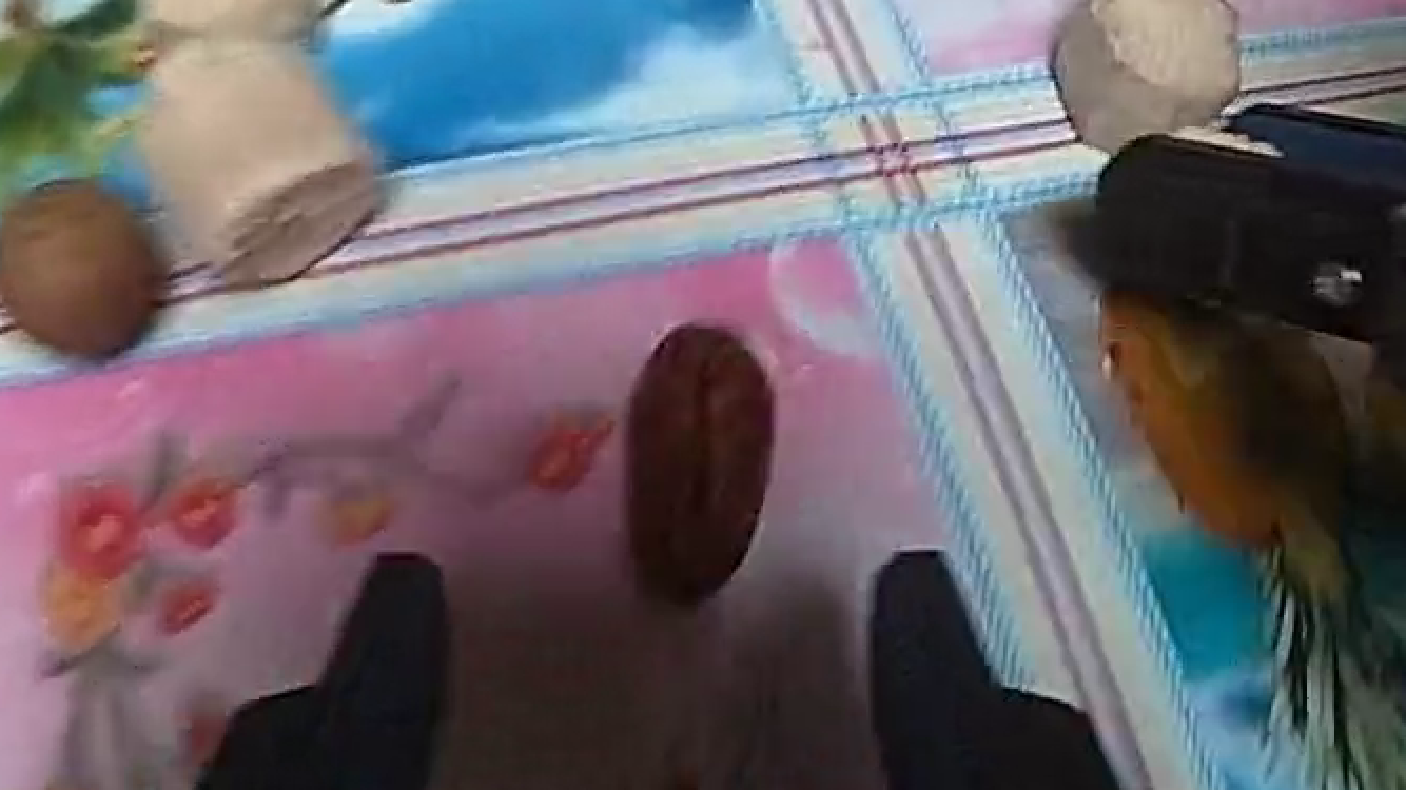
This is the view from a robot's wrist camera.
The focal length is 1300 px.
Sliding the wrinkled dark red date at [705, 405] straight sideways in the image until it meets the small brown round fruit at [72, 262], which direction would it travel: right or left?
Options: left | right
left
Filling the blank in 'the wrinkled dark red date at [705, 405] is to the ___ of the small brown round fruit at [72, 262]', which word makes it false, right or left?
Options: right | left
left
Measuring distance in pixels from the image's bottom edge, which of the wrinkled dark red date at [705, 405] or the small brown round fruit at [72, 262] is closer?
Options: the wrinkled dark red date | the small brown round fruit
the wrinkled dark red date
